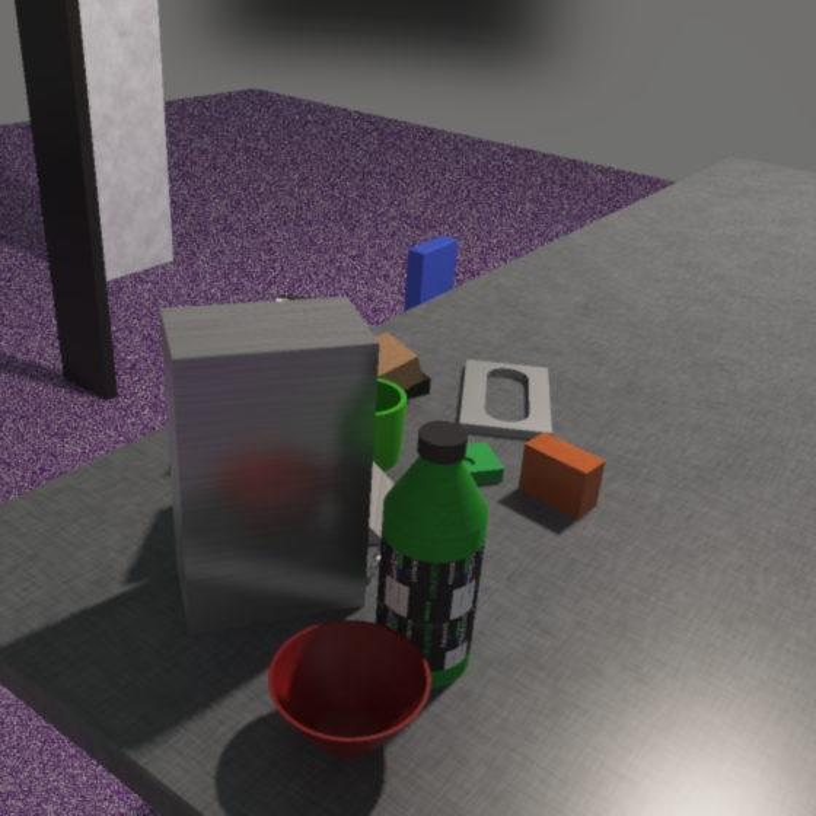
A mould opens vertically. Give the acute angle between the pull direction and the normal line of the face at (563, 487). ~90°.
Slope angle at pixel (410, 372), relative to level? ~90°.
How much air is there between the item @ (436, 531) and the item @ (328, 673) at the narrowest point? ~0.4 cm.
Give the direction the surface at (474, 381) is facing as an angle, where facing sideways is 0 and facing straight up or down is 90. ~90°.
